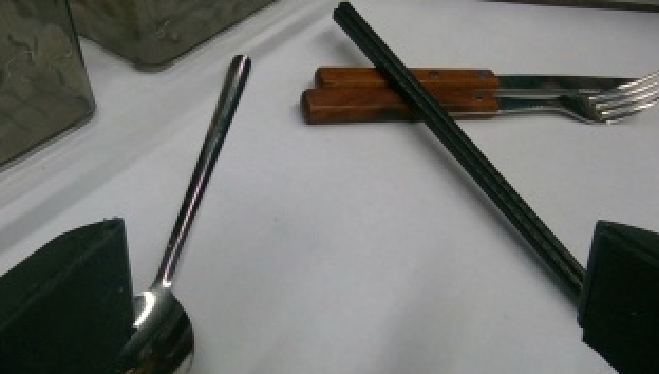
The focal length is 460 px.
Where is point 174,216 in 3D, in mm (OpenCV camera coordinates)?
(-57, 11, 167)

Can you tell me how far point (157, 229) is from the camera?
16.2 centimetres

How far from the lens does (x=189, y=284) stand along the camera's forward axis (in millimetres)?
149

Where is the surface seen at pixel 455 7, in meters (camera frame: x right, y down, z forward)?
(0.085, -0.122, 0.319)

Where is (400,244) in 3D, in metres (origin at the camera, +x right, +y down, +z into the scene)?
(0.027, 0.022, 0.174)

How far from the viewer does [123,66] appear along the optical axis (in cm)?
22.0

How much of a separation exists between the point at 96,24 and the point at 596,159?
0.822ft

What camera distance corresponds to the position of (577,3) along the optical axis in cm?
34.9

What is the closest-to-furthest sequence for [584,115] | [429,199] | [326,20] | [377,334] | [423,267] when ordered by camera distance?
[377,334] < [423,267] < [429,199] < [584,115] < [326,20]

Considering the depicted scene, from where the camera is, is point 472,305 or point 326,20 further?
point 326,20

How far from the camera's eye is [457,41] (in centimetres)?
28.8

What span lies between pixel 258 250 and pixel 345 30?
0.14m

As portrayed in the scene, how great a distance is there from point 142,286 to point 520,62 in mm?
247

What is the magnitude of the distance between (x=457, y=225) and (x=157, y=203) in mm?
117

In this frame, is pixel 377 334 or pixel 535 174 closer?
pixel 377 334

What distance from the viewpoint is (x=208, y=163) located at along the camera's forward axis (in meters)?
0.19

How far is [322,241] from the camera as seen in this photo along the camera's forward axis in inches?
6.67

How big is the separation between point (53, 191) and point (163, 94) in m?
0.07

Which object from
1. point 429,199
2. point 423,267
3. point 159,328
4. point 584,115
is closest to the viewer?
point 159,328

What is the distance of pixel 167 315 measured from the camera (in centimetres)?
13.1

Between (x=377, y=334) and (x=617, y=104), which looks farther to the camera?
(x=617, y=104)

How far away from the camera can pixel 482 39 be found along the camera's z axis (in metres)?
0.29

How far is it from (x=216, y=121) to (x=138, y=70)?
2.06 inches
